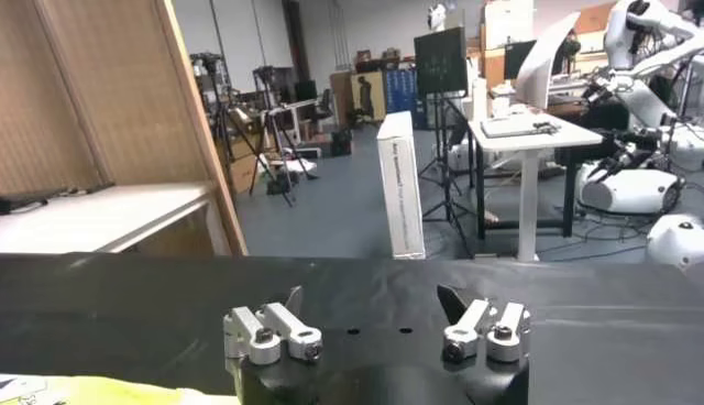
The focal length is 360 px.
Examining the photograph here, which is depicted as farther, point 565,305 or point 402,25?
point 402,25

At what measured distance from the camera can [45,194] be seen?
4.941ft

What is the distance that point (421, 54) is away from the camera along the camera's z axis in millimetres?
2067

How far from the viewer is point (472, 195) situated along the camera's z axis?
3.002 m

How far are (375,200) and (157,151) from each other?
197.9 centimetres

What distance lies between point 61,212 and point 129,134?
1.714ft

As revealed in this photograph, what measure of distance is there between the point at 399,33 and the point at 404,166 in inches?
253.42

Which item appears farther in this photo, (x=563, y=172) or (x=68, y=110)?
(x=563, y=172)

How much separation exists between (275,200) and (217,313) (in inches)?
127.92

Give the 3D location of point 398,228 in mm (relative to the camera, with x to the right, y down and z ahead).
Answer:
(155, 68, 1253)

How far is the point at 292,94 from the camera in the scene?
21.771 ft

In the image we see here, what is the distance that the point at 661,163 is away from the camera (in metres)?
2.434

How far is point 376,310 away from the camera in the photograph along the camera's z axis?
1.577ft

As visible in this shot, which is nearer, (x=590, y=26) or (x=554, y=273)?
(x=554, y=273)

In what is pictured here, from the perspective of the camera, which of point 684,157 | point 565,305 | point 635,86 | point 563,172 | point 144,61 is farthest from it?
point 563,172

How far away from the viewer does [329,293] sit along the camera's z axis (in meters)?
0.533

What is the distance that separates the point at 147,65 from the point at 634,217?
2.826m

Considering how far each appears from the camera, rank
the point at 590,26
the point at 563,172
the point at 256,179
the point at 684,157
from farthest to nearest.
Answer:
1. the point at 590,26
2. the point at 256,179
3. the point at 563,172
4. the point at 684,157

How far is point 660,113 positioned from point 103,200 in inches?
116.29

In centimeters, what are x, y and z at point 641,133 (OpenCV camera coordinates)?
(98.4, -25.5, 122.4)

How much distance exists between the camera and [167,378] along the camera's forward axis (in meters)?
0.417

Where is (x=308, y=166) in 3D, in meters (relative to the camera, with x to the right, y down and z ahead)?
(-0.585, -0.540, 4.691)

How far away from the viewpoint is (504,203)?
2771 mm
